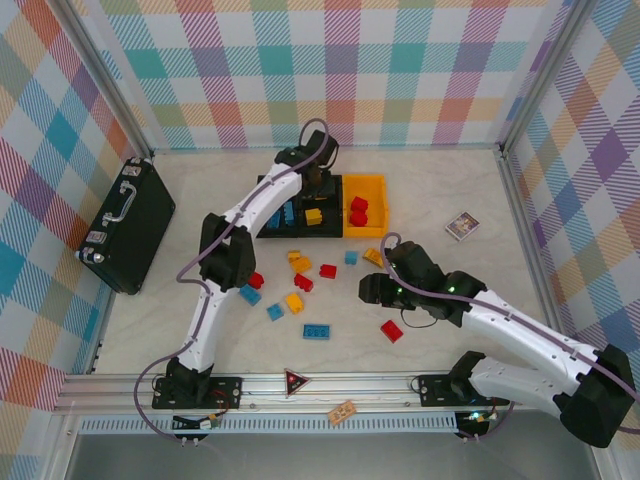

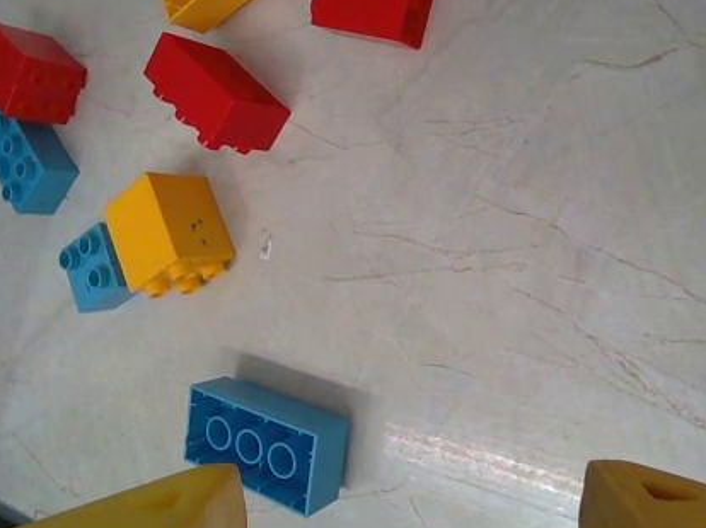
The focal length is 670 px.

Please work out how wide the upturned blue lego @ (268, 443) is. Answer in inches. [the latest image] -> 1.4 inches
